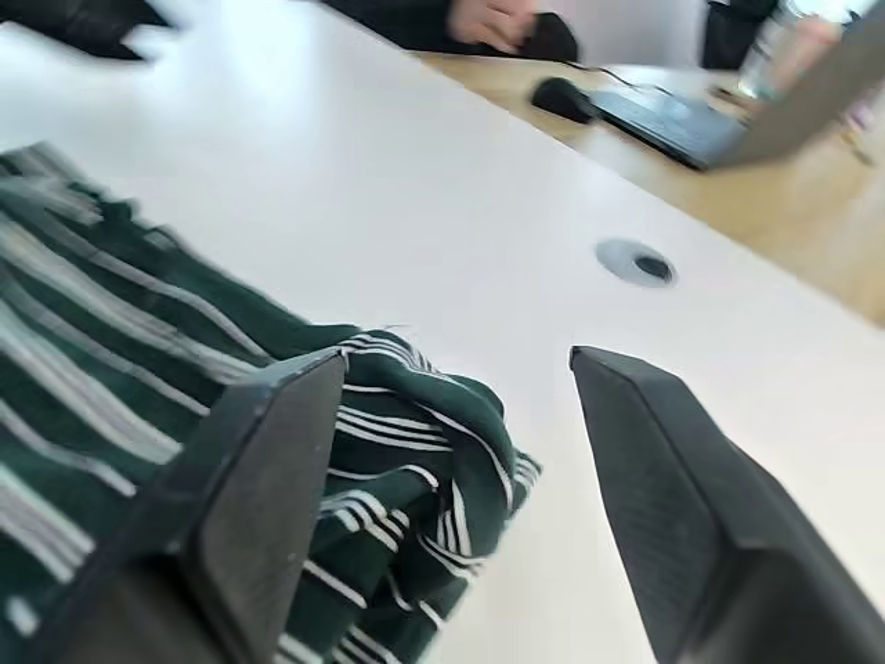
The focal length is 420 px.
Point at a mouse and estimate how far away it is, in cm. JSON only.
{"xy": [560, 96], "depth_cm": 53.6}
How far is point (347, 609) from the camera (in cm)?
11.5
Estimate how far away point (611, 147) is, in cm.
50.3
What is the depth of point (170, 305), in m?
0.18
